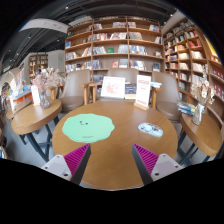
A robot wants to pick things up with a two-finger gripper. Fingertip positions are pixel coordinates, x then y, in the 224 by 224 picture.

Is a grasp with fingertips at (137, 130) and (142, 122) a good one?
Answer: No

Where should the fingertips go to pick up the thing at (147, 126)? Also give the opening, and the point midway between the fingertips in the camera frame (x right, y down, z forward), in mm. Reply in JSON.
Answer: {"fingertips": [[148, 134], [153, 124]], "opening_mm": 85, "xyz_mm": [177, 79, 363]}

